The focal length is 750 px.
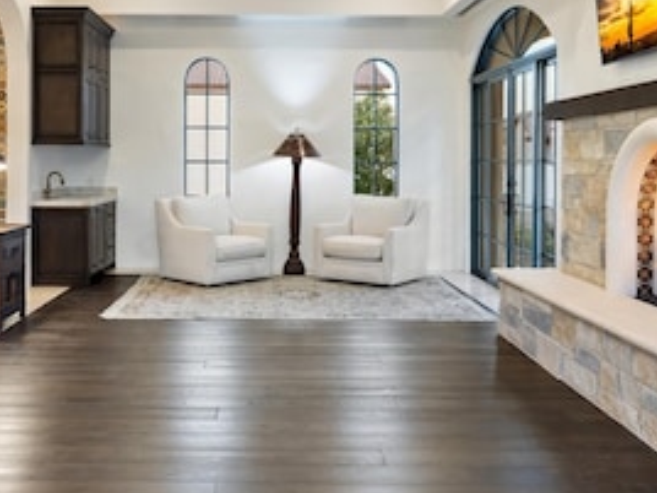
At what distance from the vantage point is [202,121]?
9.15m

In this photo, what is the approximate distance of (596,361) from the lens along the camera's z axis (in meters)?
4.28

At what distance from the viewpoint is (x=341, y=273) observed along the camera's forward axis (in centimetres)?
823

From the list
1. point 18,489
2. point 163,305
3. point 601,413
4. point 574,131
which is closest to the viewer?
point 18,489

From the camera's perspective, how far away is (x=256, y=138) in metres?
9.17

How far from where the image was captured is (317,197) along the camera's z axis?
367 inches

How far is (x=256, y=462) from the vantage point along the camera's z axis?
3383 millimetres

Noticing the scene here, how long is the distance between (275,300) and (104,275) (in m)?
2.49

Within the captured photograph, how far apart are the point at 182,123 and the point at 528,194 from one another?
419 centimetres

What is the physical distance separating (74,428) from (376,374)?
1875 mm

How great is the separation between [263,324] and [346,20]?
4.39m

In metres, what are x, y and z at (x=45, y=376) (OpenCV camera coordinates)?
(-1.73, 0.78, 4.52)

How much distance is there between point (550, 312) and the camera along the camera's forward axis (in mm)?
4887

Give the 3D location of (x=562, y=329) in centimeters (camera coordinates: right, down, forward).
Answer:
(135, 47, 472)

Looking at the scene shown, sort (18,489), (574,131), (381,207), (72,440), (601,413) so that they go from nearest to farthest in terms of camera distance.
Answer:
(18,489), (72,440), (601,413), (574,131), (381,207)

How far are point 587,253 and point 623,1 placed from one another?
1662mm

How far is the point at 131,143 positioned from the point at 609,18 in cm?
599

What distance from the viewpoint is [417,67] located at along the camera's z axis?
9238 millimetres

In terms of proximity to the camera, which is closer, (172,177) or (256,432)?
(256,432)

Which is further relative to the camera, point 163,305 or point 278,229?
point 278,229

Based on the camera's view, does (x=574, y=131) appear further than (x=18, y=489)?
Yes

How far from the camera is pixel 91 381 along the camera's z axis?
4.44 metres

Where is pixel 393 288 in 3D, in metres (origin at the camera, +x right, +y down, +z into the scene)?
(0.63, 0.40, 7.93)
